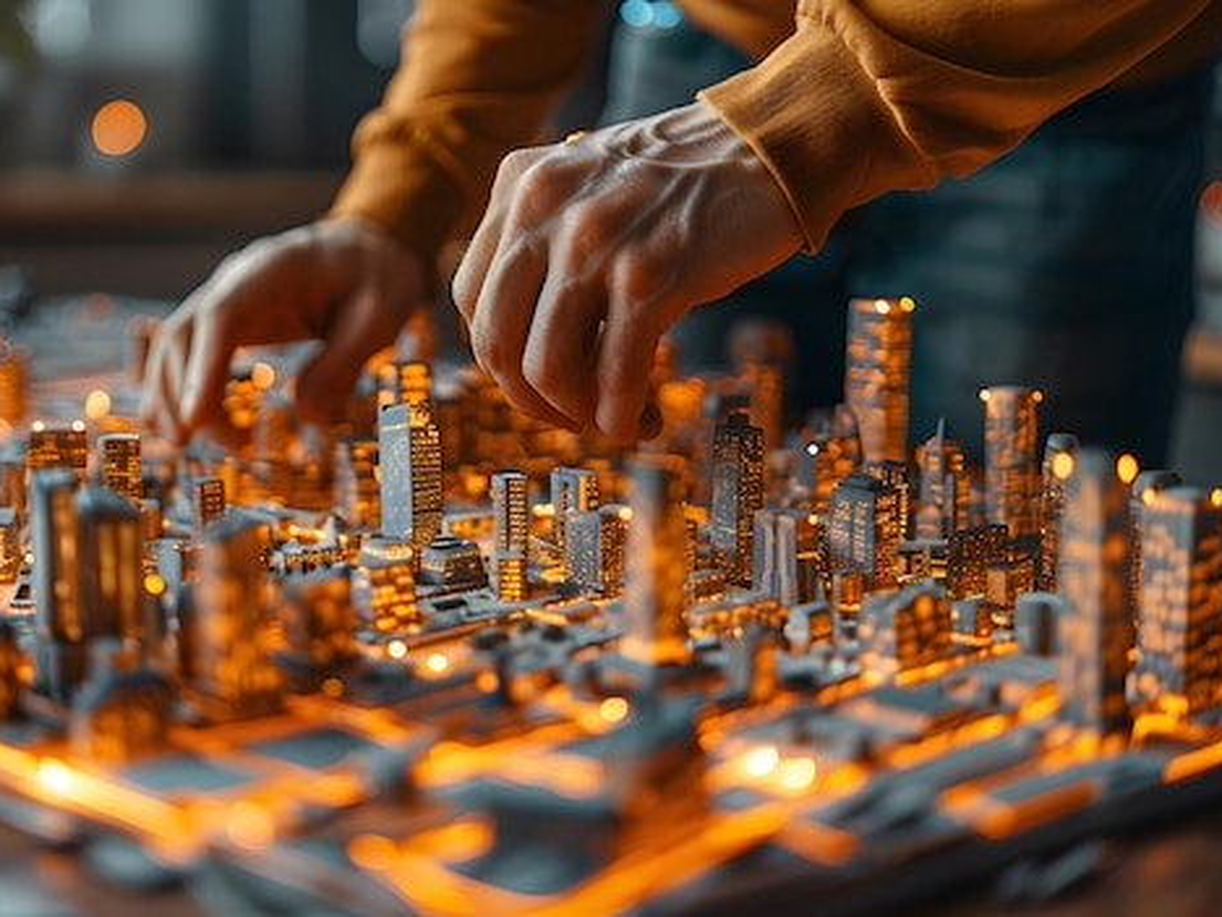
Need to know how long the tall illuminated tower at (1092,591) is before moving on. (in centimetres) Answer in a sentence.
I make the tall illuminated tower at (1092,591) about 10.0 cm.

Tell me how wide the tall illuminated tower at (1092,591) is. (in centimetres) Answer in a sentence.
My estimate is 2.3 cm.

I'd like the distance from the camera to the tall illuminated tower at (1092,591). (in centimetres) Answer in a sentence.
The camera is 103.3 cm from the tall illuminated tower at (1092,591).

